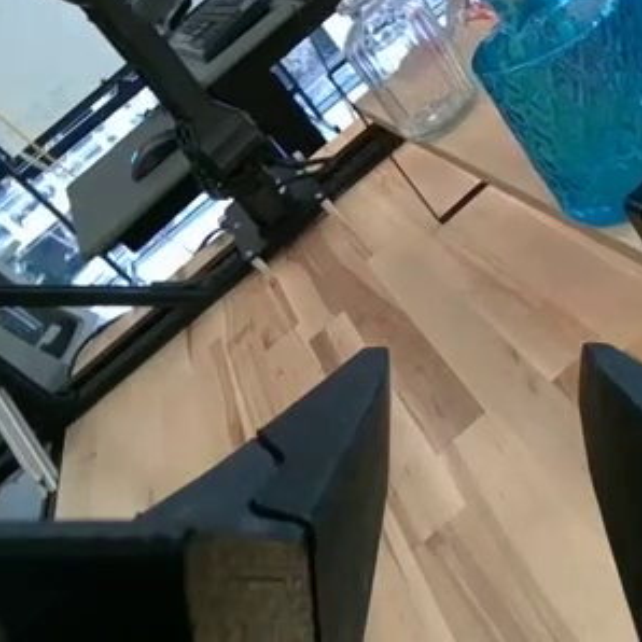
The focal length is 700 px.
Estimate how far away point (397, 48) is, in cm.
42.3
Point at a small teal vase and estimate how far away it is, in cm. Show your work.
Pixel: (571, 82)
Edges: (506, 123), (641, 39)
Apparent span = √((641 - 506)² + (123 - 39)²) = 159 px
Physical span ≈ 5.8 cm
Distance from the camera = focal length × physical span / apparent span = 700 × 5.8 / 159 = 25.5 cm
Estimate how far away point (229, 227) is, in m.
0.893
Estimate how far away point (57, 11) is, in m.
2.869
